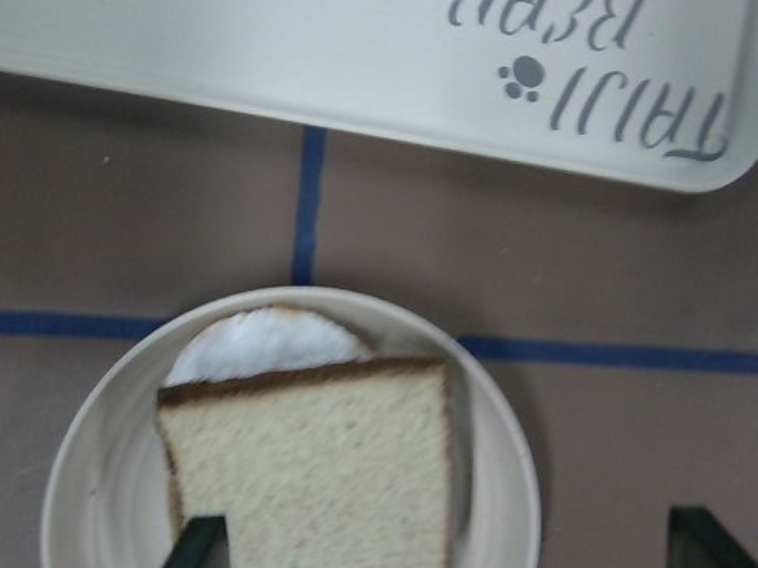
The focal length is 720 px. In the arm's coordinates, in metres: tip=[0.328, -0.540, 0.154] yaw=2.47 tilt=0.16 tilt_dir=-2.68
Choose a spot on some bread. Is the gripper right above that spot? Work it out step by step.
Bread: pixel (322, 463)
Where the gripper would land: (402, 427)
Error right in the image ~ -0.030 m
Error up in the image ~ -0.014 m
Image right, in the arm's axes = (cos(yaw), sin(yaw)) = (cos(2.47), sin(2.47)) = (-0.783, 0.622)
Image up, in the arm's axes = (-sin(yaw), cos(yaw)) = (-0.622, -0.783)
Move = error right * image right + error up * image up = -0.030 * (-0.783, 0.622) + (-0.014) * (-0.622, -0.783) = (0.032, -0.008) m
Goal = tip + move = (0.328, -0.540) + (0.032, -0.008) = (0.360, -0.548) m
Length of the move = sqrt(0.032**2 + (-0.008)**2) = 0.033 m
Lined up (within 0.02 m)? 0.033 >= 0.02, so no
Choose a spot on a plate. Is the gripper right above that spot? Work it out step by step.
Plate: pixel (105, 528)
Where the gripper would land: (402, 427)
Error right in the image ~ -0.122 m
Error up in the image ~ -0.043 m
Image right, in the arm's axes = (cos(yaw), sin(yaw)) = (cos(2.47), sin(2.47)) = (-0.783, 0.622)
Image up, in the arm's axes = (-sin(yaw), cos(yaw)) = (-0.622, -0.783)
Move = error right * image right + error up * image up = -0.122 * (-0.783, 0.622) + (-0.043) * (-0.622, -0.783) = (0.122, -0.042) m
Goal = tip + move = (0.328, -0.540) + (0.122, -0.042) = (0.450, -0.582) m
Length of the move = sqrt(0.122**2 + (-0.042)**2) = 0.129 m
Lined up (within 0.02 m)? 0.129 >= 0.02, so no
